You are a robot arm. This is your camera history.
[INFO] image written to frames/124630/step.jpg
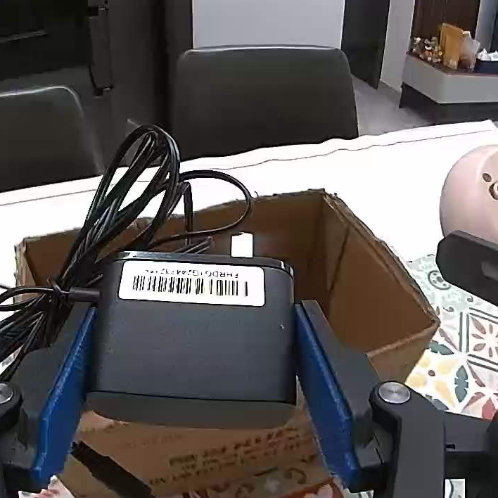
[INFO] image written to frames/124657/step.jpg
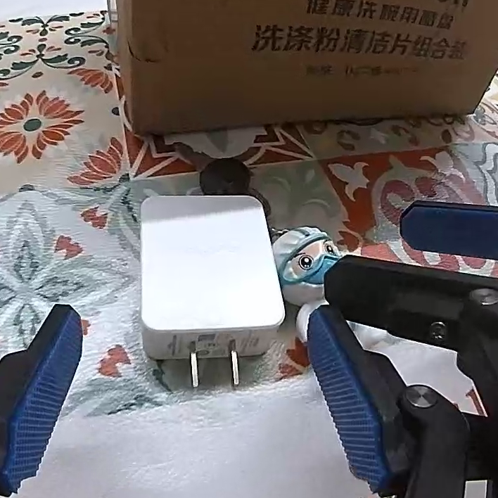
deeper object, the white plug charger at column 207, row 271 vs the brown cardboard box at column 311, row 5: the brown cardboard box
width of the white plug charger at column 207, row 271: 1.7 in
